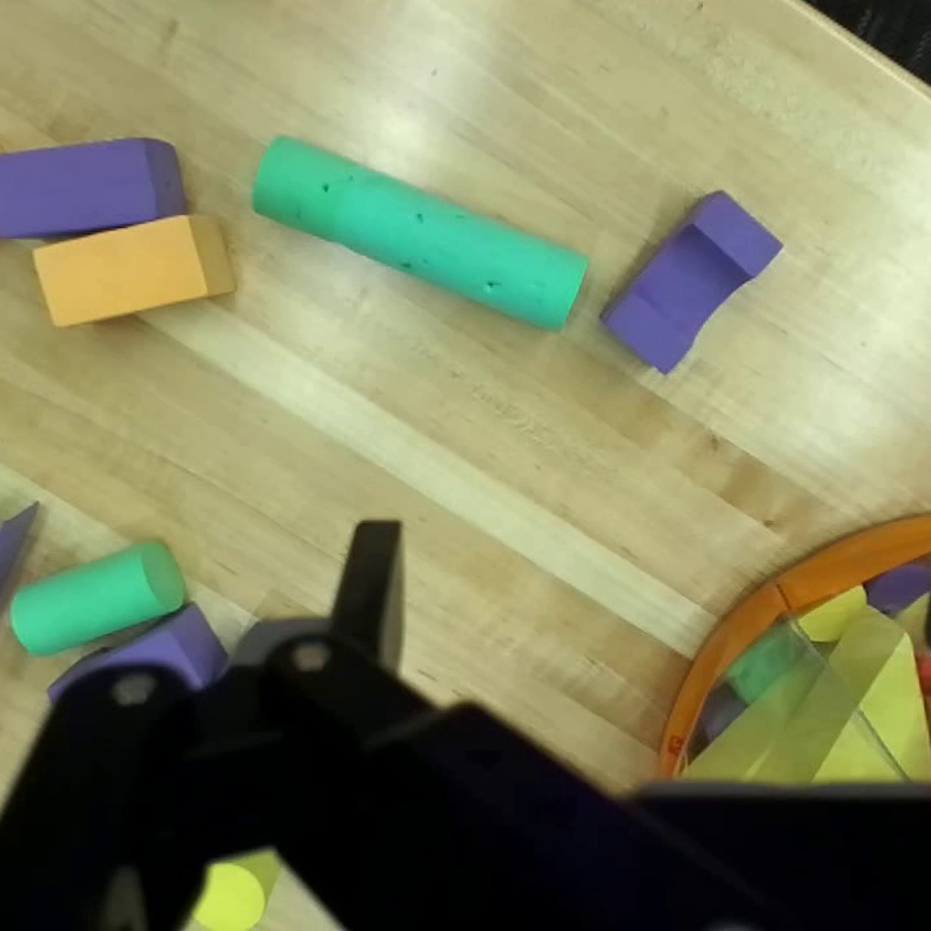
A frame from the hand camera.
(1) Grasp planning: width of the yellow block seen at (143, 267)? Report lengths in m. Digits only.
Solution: 0.038
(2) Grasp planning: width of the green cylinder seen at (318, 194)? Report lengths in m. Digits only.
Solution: 0.037
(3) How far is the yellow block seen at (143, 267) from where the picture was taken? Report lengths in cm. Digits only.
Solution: 44.8
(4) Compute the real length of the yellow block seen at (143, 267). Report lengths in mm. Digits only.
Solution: 86
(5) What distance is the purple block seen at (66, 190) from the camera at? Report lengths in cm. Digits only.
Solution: 44.3
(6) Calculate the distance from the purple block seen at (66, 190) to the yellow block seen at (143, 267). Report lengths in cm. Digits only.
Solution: 4.8
